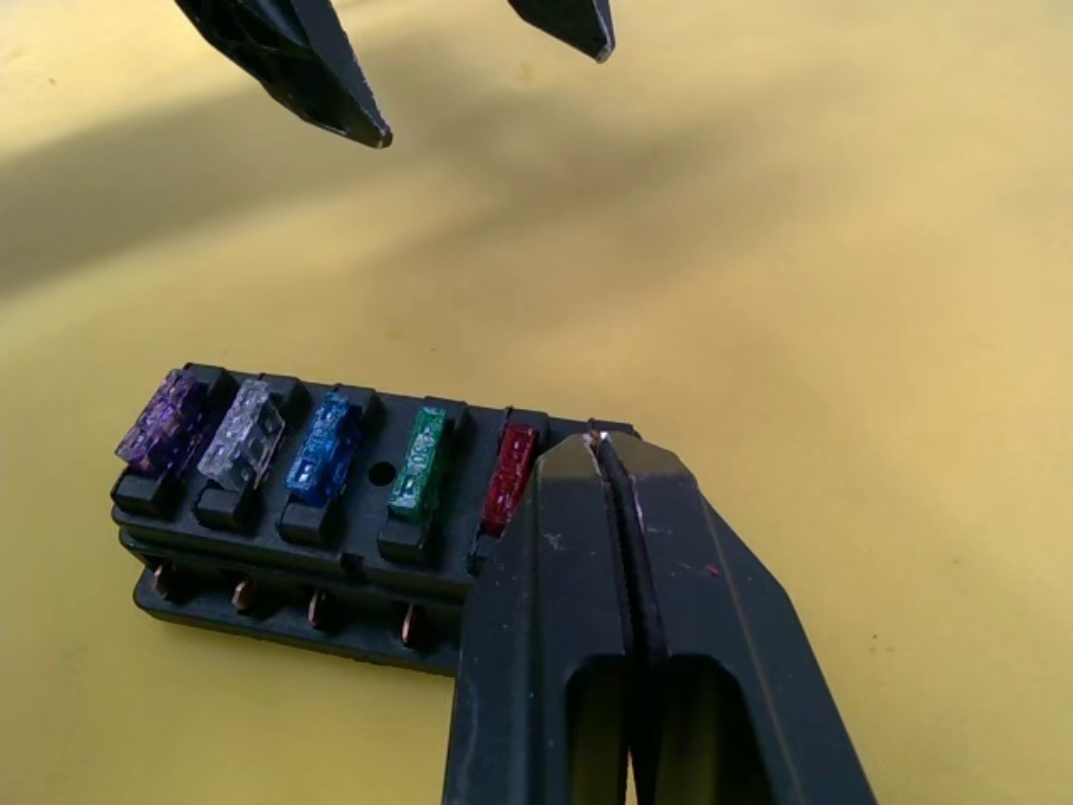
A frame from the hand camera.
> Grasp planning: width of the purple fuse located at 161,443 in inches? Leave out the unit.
0.5
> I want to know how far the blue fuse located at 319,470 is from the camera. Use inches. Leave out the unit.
4.6
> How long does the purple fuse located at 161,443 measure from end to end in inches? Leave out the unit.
0.8
